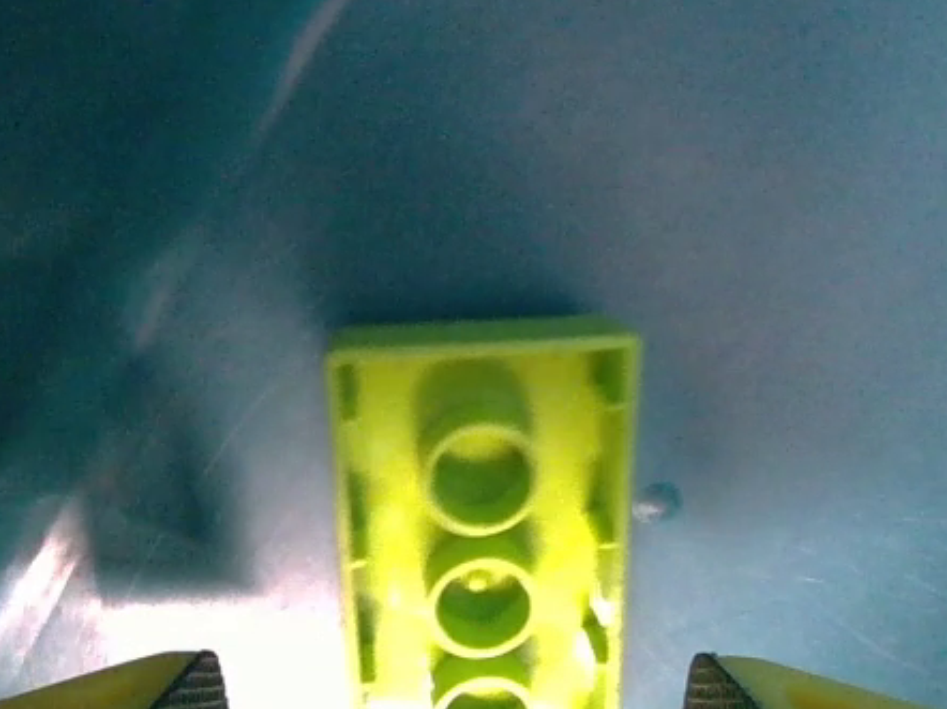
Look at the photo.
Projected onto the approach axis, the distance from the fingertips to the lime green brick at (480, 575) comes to 0.9 centimetres.
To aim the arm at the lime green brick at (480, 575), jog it 0.3 centimetres to the right and 1.0 centimetres up.
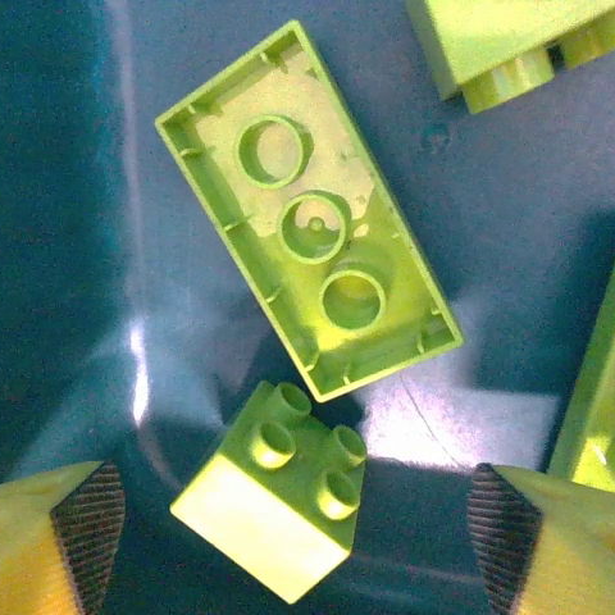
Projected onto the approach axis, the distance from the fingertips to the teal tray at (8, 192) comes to 2.1 centimetres.
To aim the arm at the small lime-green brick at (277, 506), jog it 0.3 centimetres to the left and 0.1 centimetres down.
